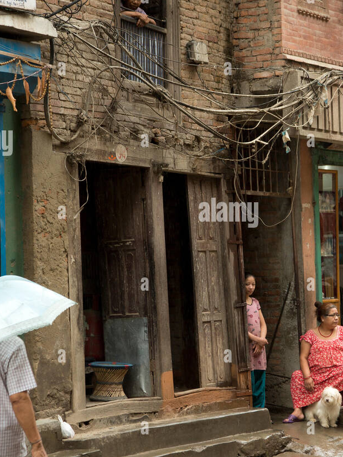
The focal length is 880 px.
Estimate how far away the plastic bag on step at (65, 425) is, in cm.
809.4
